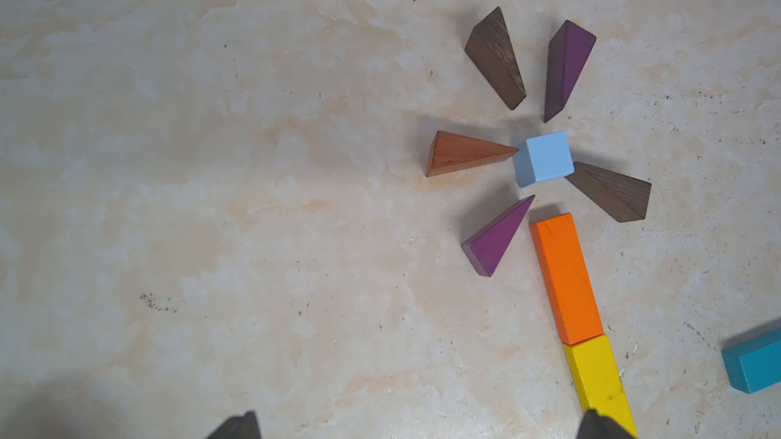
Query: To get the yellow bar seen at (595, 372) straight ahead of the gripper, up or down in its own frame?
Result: down
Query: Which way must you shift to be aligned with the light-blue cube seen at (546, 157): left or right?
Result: right
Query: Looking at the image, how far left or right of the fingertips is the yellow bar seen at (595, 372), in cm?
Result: right by 13.7 cm
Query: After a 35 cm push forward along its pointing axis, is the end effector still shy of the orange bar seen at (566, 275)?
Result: no
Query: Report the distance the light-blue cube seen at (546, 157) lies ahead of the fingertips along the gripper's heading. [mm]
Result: 181 mm
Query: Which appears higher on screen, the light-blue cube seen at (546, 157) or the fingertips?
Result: the light-blue cube seen at (546, 157)
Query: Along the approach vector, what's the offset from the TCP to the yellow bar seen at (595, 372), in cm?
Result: 12.7 cm
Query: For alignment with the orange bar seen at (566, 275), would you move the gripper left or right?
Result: right
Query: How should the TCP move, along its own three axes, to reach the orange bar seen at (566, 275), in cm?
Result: right by 11.6 cm, then down by 6.2 cm, then forward by 15.8 cm
